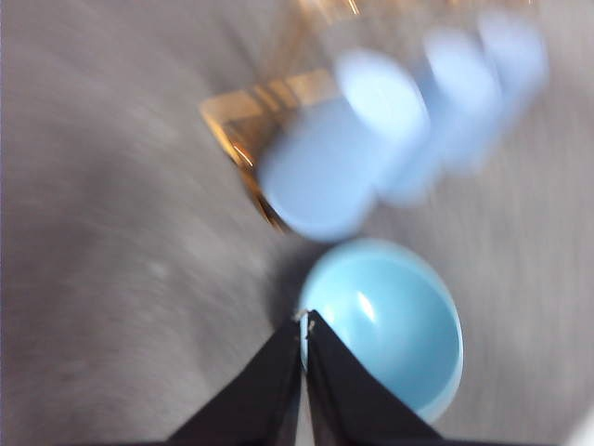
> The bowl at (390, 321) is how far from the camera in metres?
0.336
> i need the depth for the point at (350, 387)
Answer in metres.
0.081
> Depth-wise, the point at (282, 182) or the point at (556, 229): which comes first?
point at (282, 182)
